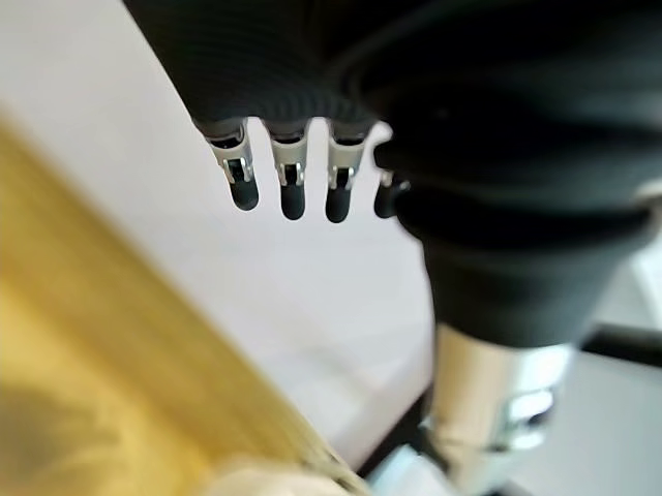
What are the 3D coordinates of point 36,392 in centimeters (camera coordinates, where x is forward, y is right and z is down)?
(16.3, -15.4, 6.3)

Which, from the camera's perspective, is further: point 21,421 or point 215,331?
point 215,331

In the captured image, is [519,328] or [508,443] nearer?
[519,328]

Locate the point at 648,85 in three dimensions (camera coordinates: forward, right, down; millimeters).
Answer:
(37, 36, -22)

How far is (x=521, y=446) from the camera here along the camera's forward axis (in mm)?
89

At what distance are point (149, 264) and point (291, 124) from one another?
17.5 cm

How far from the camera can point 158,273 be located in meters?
0.218

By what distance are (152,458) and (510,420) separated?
0.203m

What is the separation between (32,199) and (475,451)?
25.1cm

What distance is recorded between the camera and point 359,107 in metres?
0.063

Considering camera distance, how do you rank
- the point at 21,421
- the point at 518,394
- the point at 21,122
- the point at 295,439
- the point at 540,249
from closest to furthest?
the point at 540,249
the point at 518,394
the point at 21,421
the point at 21,122
the point at 295,439

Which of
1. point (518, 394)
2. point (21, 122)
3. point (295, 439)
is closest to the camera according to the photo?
point (518, 394)

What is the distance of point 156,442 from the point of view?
0.194 metres

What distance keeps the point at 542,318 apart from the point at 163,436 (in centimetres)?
21.9

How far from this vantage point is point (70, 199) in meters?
0.196

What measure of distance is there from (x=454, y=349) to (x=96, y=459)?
20.5 centimetres

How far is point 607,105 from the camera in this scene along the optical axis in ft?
0.130

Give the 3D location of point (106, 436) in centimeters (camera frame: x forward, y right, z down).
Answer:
(17.8, -12.9, 9.3)

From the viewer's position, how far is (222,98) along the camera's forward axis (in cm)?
7.1

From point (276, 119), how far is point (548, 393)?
0.094 meters

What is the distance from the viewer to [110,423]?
0.180m

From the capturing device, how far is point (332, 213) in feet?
0.568

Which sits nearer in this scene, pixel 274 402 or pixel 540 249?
pixel 540 249
